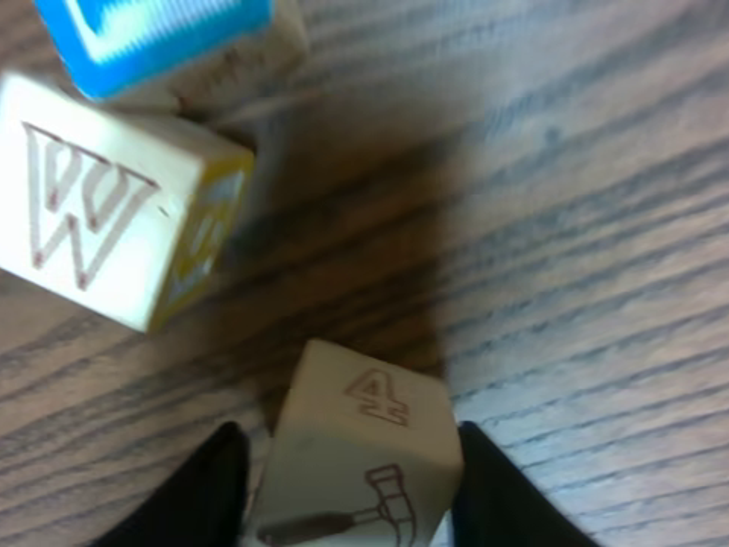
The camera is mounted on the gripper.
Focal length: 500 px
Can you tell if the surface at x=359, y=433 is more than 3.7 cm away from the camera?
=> Yep
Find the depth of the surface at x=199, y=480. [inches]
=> 2.7 in
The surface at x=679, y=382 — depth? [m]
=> 0.103 m
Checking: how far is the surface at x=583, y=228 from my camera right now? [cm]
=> 9.6 cm
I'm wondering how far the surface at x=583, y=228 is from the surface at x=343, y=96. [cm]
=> 5.2 cm
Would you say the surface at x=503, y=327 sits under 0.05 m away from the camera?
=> Nope
